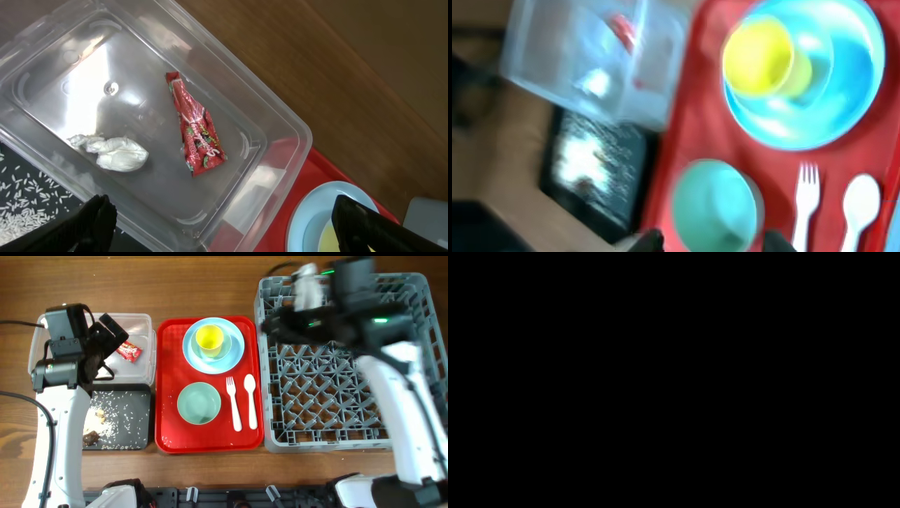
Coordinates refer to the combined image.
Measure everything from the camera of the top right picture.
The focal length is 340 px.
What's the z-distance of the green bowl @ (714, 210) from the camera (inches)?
17.4 in.
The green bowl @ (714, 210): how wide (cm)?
11.6 cm.
